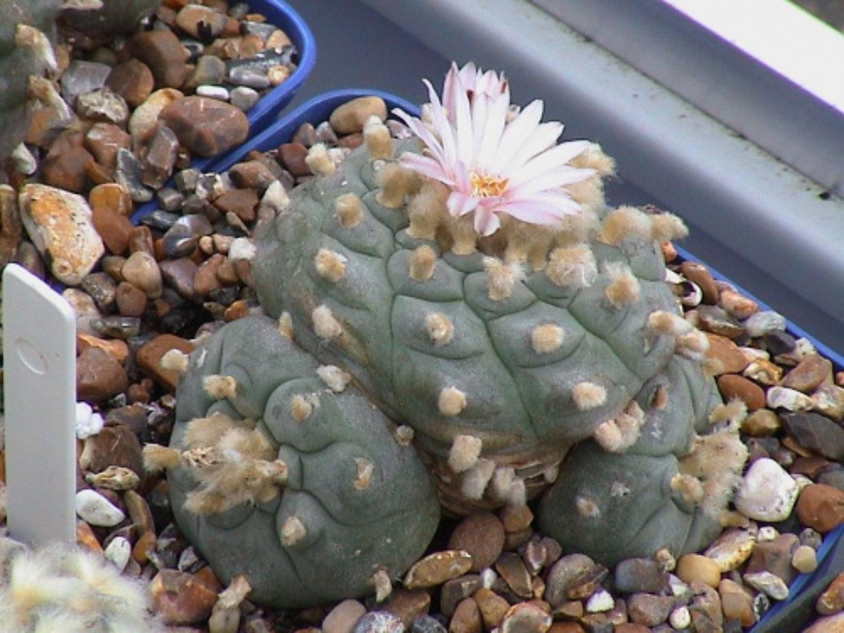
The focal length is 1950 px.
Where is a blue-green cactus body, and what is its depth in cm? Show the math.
Position in the image: (500, 365)
Edge pixels: (274, 223), (716, 510)
Size in the image = sqrt((716 - 274)^2 + (510 - 223)^2) = 527 px
Physical size ≈ 8.3 cm
Depth = focal length * physical size / size in the image = 1950 * 8.3 / 527 = 30.7 cm
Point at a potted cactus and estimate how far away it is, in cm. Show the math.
Position in the image: (449, 363)
Edge pixels: (151, 459), (672, 292)
Size in the image = sqrt((672 - 151)^2 + (459 - 292)^2) = 547 px
Physical size ≈ 8.8 cm
Depth = focal length * physical size / size in the image = 1950 * 8.8 / 547 = 31.4 cm
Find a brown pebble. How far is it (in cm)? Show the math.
Position in the image: (206, 125)
Edge pixels: (159, 113), (247, 135)
Size in the image = sqrt((247 - 159)^2 + (135 - 113)^2) = 91 px
Physical size ≈ 1.9 cm
Depth = focal length * physical size / size in the image = 1950 * 1.9 / 91 = 40.7 cm
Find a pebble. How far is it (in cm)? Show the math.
Position in the image: (61, 230)
Edge pixels: (32, 184), (86, 274)
Size in the image = sqrt((86 - 32)^2 + (274 - 184)^2) = 105 px
Physical size ≈ 2.0 cm
Depth = focal length * physical size / size in the image = 1950 * 2.0 / 105 = 37.1 cm
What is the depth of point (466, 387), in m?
0.301
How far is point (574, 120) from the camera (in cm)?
43.6
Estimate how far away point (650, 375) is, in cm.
31.8
